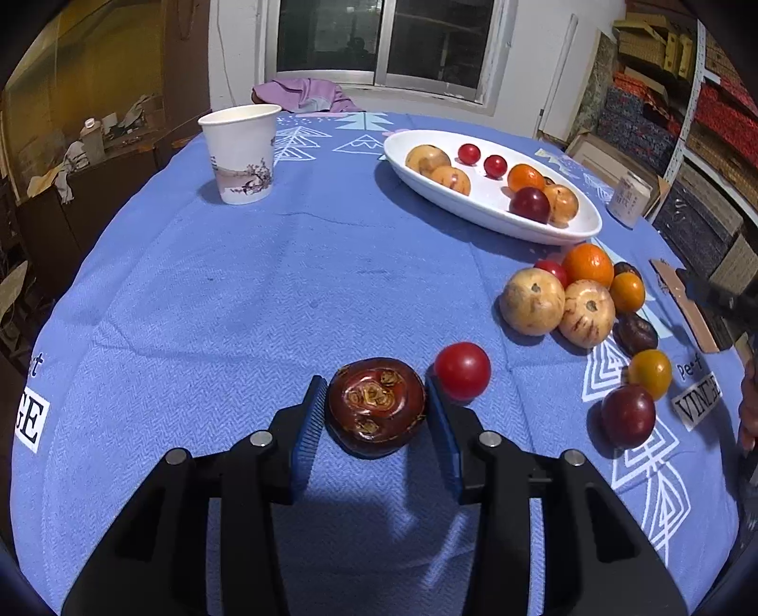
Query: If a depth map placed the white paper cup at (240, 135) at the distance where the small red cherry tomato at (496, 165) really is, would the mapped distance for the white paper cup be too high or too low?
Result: too high
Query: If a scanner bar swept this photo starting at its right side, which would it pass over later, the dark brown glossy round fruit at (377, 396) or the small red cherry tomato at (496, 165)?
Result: the dark brown glossy round fruit
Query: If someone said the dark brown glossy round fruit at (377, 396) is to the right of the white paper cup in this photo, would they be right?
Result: yes
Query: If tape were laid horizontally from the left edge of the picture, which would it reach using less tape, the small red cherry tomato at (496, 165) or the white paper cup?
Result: the white paper cup
